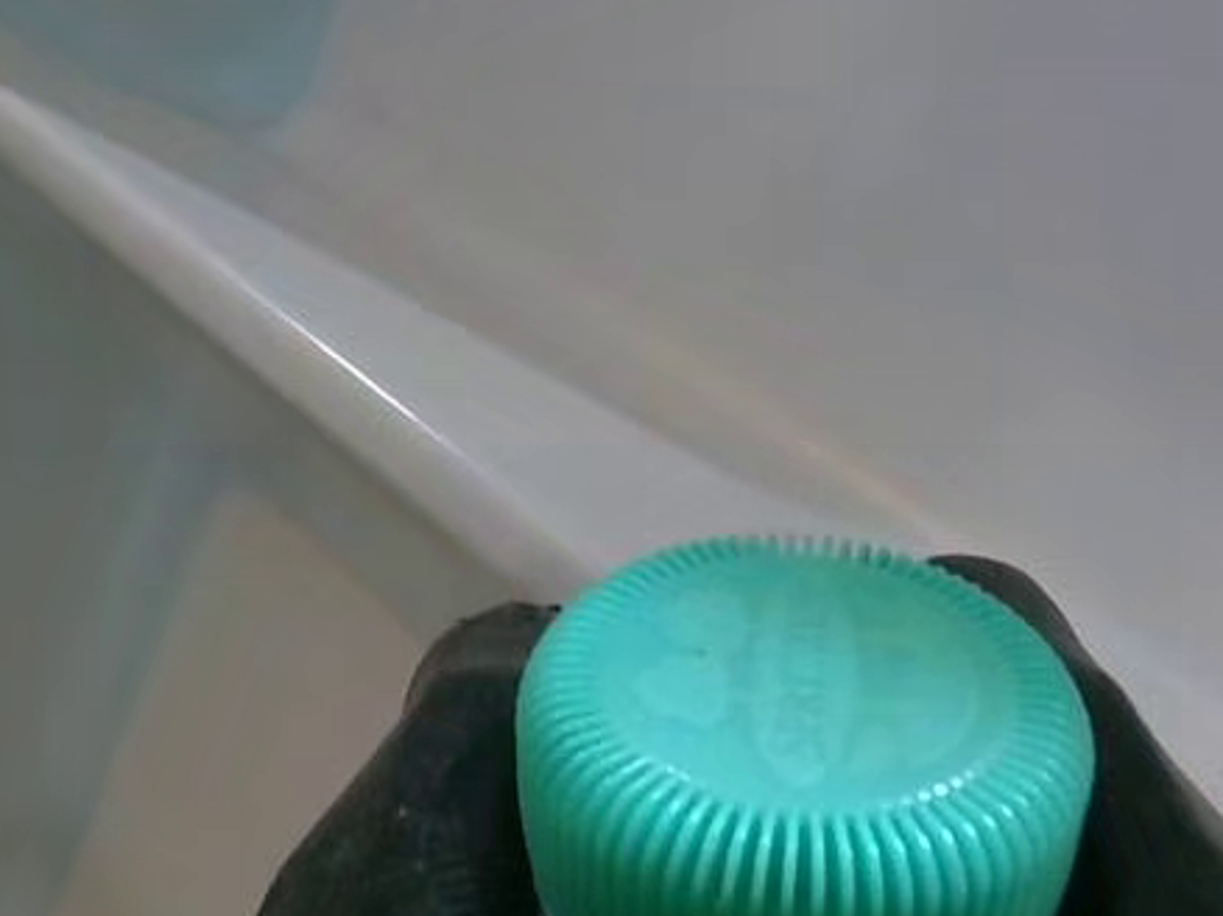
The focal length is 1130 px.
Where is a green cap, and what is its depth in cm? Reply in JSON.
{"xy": [808, 758], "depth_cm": 6.1}
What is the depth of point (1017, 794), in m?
0.061
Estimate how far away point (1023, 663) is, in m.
0.069
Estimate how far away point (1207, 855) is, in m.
0.061
